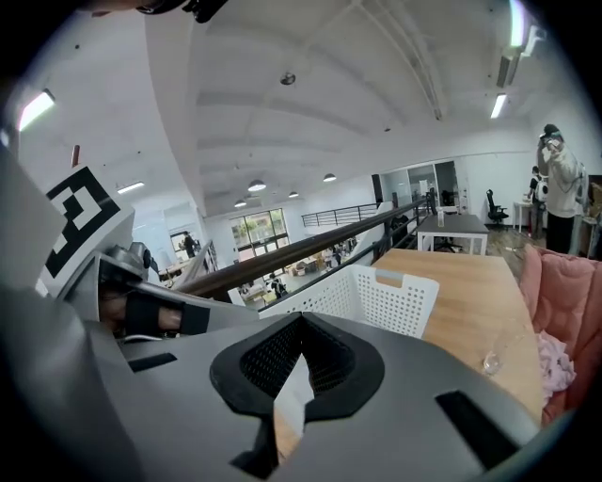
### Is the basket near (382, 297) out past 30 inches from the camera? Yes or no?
No.

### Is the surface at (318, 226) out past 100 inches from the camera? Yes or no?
Yes.

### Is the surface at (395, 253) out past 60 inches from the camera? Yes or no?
No.

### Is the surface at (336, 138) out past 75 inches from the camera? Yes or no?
Yes.

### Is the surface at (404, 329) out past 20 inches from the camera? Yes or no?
No.

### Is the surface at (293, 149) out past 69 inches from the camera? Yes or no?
Yes.

